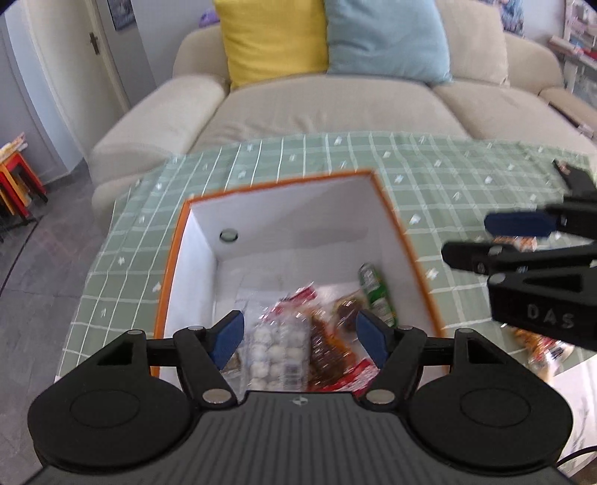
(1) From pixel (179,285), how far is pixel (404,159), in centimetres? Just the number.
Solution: 45.5
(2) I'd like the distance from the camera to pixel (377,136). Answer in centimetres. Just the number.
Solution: 55.8
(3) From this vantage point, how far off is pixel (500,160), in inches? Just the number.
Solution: 18.8
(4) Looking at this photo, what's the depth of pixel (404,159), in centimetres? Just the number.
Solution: 49.5
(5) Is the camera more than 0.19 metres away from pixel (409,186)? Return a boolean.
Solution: True
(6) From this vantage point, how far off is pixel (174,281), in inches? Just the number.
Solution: 9.4
